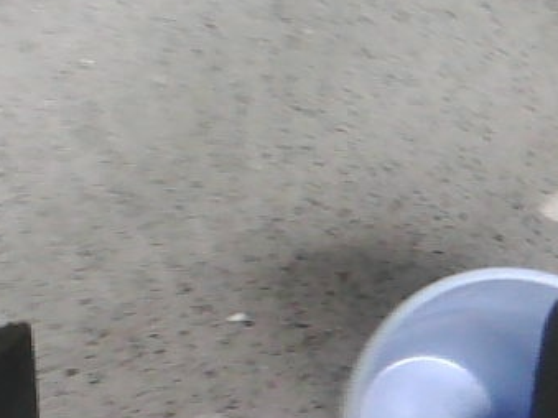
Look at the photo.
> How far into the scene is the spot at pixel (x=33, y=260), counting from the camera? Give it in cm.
29.1 cm
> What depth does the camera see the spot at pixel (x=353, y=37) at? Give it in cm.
31.5 cm
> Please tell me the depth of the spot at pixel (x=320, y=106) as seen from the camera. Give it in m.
0.308 m
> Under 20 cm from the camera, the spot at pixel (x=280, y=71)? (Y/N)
N
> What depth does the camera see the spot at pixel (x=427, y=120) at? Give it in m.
0.308 m
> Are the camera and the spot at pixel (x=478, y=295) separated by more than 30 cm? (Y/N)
N
